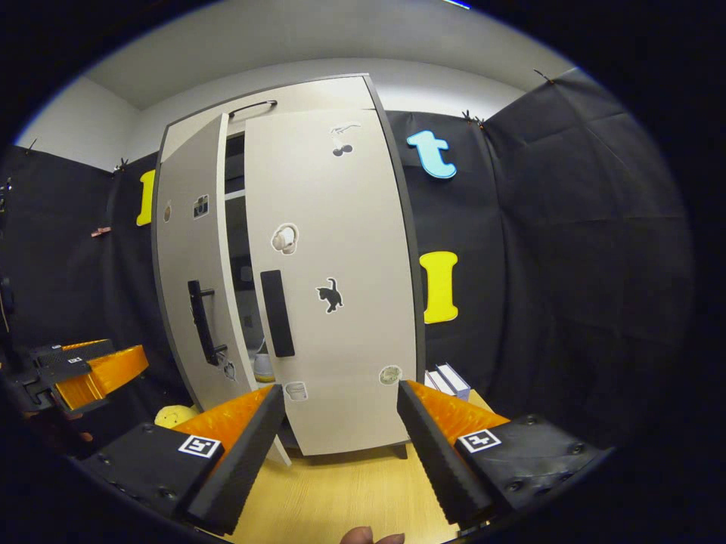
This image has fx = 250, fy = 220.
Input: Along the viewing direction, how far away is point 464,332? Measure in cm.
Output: ~99.9 centimeters
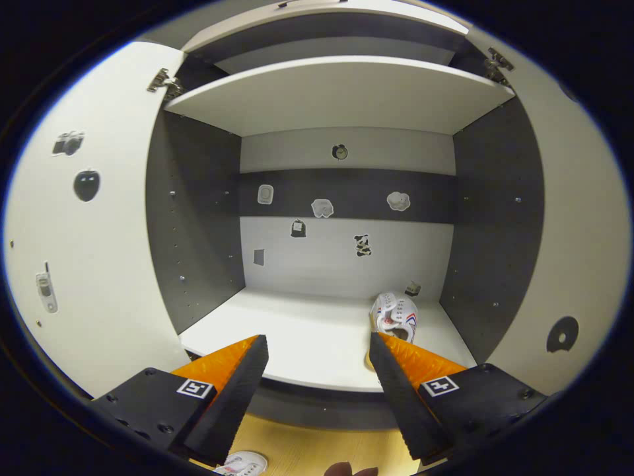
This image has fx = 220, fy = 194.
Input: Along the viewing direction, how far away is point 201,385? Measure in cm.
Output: ~6.2 centimeters
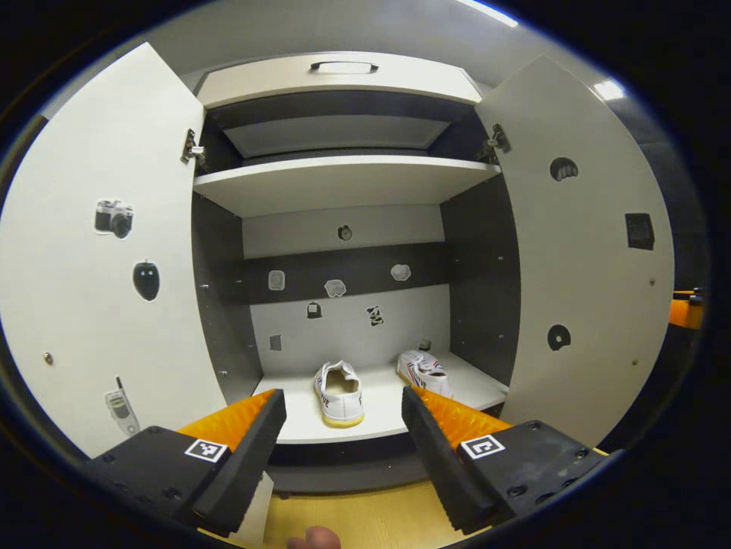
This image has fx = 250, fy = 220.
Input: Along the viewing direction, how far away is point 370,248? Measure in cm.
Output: ~55.9 centimeters
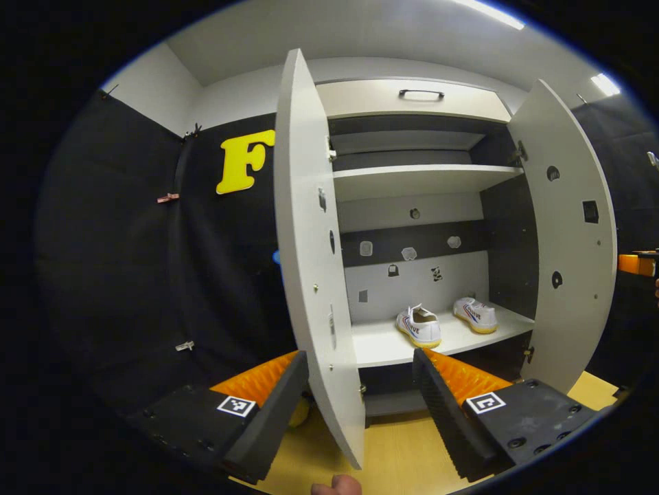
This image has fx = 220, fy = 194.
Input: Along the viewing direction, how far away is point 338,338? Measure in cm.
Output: ~27.1 centimeters
